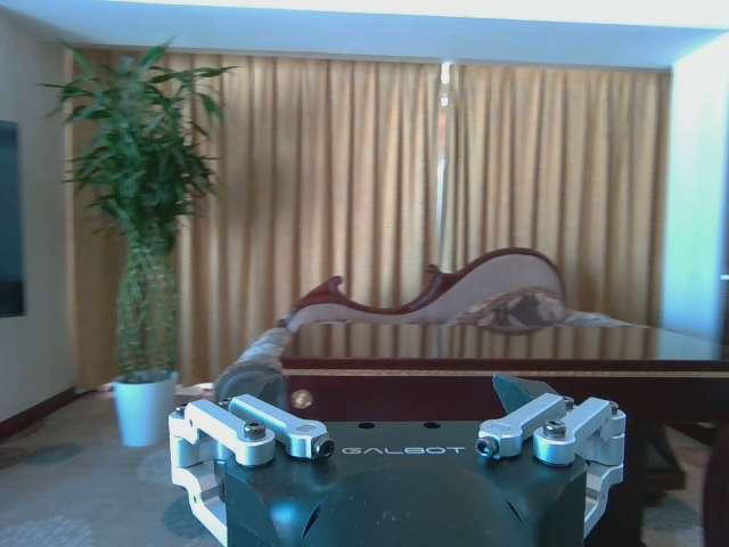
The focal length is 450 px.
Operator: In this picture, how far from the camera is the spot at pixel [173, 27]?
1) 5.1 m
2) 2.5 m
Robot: 2)
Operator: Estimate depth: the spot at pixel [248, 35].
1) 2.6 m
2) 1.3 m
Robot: 1)
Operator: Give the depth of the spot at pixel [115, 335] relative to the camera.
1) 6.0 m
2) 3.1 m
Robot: 2)
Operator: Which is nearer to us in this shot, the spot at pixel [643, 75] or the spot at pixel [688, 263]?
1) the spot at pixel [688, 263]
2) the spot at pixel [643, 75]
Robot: 1)
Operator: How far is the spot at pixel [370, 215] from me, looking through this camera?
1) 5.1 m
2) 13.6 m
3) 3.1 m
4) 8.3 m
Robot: 3)
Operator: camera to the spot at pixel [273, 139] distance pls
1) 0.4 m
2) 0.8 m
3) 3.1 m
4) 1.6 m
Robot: 3)
